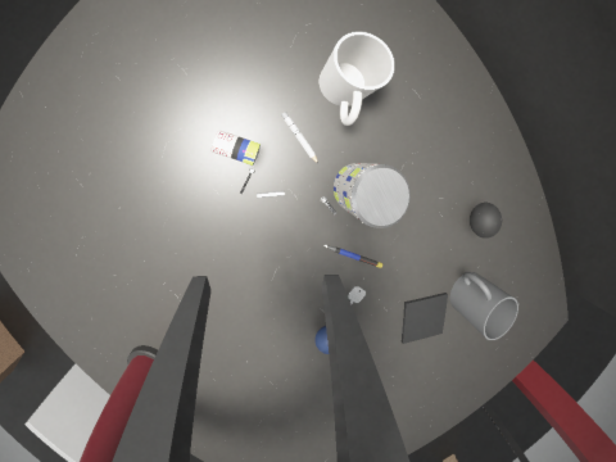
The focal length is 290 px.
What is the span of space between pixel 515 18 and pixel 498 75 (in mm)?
162

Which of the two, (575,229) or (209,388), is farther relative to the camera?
(575,229)

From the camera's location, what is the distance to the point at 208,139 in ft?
1.254

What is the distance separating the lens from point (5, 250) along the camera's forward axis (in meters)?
0.368

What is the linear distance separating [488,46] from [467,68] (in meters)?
0.149

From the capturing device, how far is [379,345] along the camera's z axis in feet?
1.644

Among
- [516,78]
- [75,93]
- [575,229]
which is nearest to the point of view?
[75,93]

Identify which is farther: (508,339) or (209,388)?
(508,339)

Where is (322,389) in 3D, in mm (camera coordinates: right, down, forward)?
(37, 315, 515)

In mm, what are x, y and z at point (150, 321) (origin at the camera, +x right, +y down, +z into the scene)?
(-276, 164, 440)

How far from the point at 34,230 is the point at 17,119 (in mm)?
227

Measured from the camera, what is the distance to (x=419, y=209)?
17.51 inches

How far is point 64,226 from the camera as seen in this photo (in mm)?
380

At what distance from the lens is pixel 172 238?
0.410 m

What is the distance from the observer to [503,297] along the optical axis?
1.253 feet

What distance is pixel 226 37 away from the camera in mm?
347

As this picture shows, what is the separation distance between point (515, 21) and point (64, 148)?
32.64 inches
